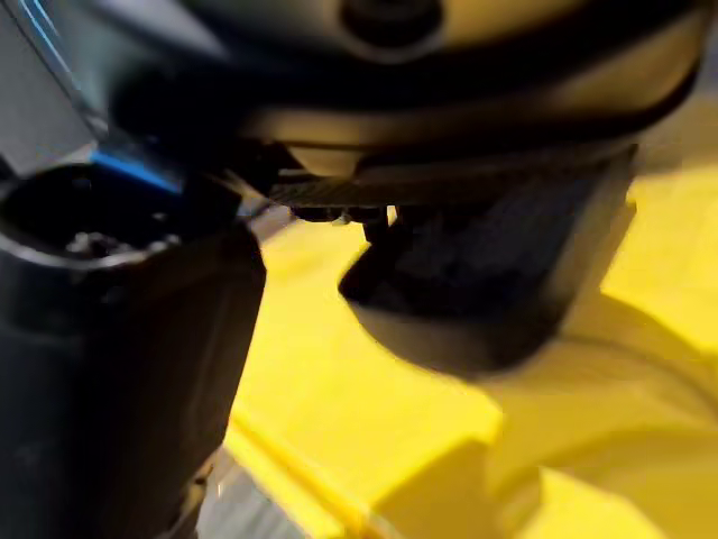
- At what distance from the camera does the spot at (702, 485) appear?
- 0.101 metres
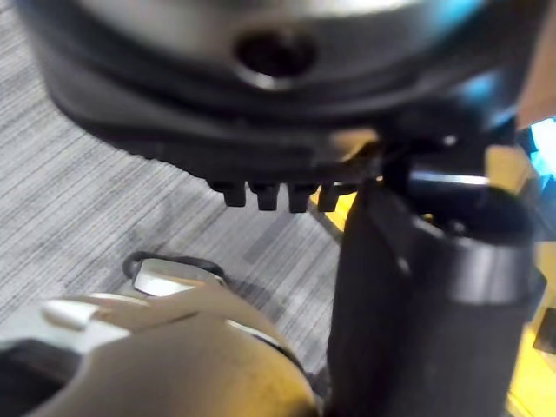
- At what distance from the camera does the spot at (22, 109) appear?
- 0.486 metres
